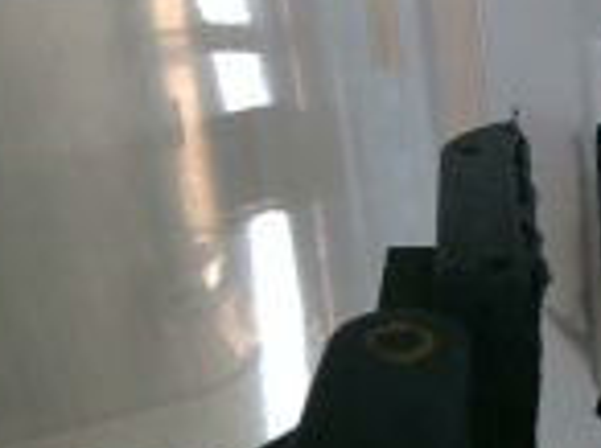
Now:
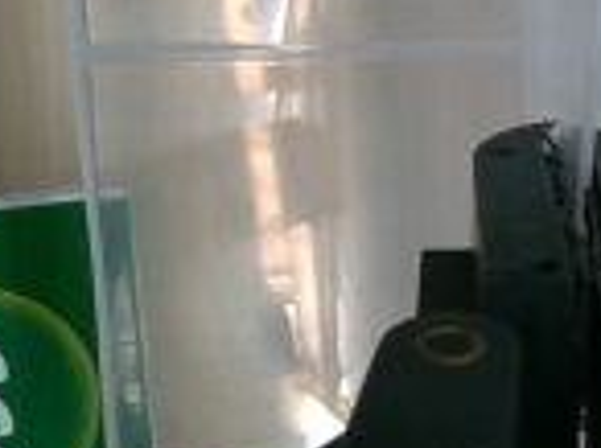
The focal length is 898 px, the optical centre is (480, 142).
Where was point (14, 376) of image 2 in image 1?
out of view
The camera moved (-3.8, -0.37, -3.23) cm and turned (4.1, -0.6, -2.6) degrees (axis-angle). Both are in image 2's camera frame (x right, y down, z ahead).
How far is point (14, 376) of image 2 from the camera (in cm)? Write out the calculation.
In image 1: out of view, so can't triangulate
Estimated depth ≈ 18.4 cm
